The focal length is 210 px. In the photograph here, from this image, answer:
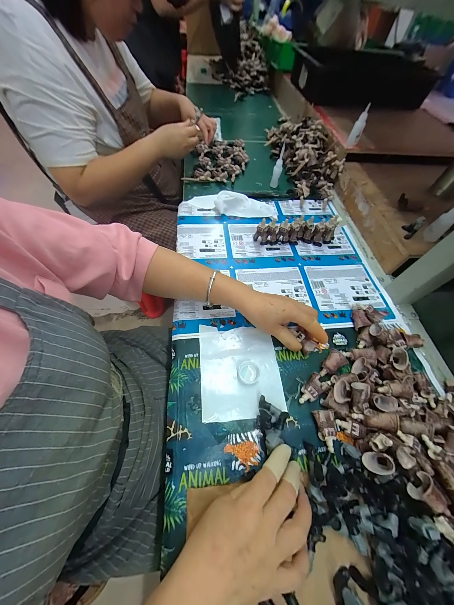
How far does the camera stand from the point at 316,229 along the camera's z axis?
46.1cm

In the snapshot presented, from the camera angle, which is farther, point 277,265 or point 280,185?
point 280,185

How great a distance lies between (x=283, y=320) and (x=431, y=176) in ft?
2.09

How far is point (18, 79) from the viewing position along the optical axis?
0.43 meters

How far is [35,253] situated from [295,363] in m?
0.36

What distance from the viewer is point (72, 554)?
279 mm

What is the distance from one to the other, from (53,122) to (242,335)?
0.61m

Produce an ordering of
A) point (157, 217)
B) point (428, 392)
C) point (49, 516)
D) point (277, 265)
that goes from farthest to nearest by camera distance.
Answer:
point (157, 217)
point (277, 265)
point (428, 392)
point (49, 516)

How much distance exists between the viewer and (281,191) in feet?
1.92

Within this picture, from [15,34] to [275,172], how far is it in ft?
1.91

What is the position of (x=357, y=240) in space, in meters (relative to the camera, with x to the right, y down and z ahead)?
(0.306, -0.146, 0.499)

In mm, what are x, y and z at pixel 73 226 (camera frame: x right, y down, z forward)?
(-187, -93, 260)

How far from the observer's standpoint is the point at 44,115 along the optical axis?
45.5 cm

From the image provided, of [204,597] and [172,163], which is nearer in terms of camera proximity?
[204,597]

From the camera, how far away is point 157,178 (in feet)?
2.44

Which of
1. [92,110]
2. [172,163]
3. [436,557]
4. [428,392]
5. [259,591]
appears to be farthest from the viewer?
[172,163]

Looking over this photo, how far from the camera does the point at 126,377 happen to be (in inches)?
13.98

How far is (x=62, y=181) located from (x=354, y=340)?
764 millimetres

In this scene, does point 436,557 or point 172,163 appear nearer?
point 436,557

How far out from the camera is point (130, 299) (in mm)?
358

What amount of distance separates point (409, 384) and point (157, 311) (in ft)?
3.48

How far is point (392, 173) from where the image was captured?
58.0cm

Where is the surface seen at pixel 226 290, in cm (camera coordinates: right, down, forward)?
(-0.1, -1.8, 32.3)
